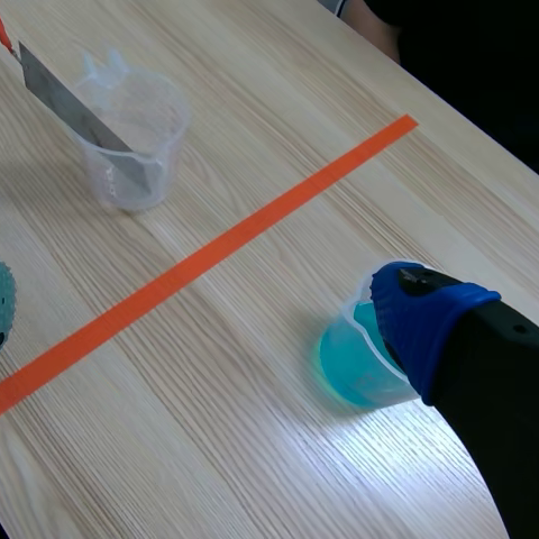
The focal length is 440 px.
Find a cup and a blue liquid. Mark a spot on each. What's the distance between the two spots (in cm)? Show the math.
Cup: at (136, 101), depth ≈ 36.7 cm
Blue liquid: at (358, 376), depth ≈ 30.2 cm
Offset in the image plane ≈ 27.2 cm
Depth offset = 36.7 − 30.2 = 6.5 cm
Distance = √(offset in the image plane² + depth offset²) = √(27.2² + 6.5²) = 28.0 cm
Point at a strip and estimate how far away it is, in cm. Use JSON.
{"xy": [11, 390], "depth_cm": 30.9}
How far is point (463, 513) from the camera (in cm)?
31.9
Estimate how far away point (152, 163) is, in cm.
32.5
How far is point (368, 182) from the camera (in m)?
0.455
